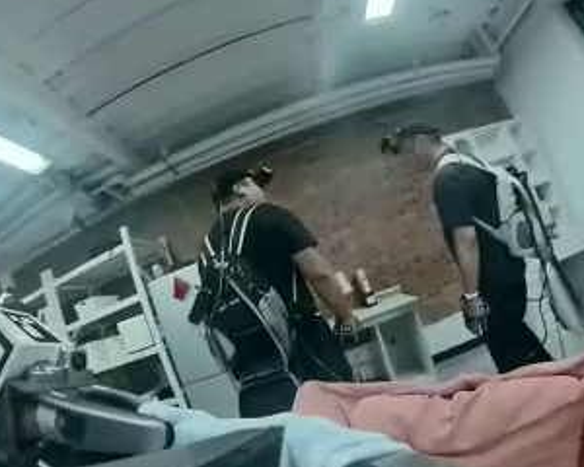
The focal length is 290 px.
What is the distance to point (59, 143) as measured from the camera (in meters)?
1.989

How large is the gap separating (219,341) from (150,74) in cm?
185.2

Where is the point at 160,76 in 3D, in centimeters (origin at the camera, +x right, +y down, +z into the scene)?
(-90.4, -111.5, 189.5)

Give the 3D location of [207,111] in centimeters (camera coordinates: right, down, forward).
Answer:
(-72.1, -106.0, 246.0)

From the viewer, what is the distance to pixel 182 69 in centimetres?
191.8

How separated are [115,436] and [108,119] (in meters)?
2.517

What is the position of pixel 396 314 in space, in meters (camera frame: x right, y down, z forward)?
(0.737, 0.555, 1.940)

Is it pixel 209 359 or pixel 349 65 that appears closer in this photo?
pixel 209 359

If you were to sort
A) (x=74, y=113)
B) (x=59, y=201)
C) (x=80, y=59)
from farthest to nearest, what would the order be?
1. (x=59, y=201)
2. (x=74, y=113)
3. (x=80, y=59)

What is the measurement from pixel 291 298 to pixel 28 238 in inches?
124.49

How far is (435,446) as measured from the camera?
0.329 m

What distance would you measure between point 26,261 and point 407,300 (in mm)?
4052

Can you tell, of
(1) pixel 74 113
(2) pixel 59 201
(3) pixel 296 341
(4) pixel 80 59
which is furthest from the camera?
(2) pixel 59 201

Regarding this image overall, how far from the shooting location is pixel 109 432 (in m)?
0.149

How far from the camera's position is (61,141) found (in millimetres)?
1982

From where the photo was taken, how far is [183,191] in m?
2.756

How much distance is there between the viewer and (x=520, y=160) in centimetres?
230.6

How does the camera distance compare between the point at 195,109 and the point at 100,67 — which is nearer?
the point at 100,67

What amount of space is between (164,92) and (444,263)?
2.684 meters

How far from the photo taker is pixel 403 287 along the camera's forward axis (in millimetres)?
2451

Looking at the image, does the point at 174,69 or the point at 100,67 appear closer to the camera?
the point at 100,67

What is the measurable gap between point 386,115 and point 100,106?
2.382 meters

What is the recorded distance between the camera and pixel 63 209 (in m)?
2.388
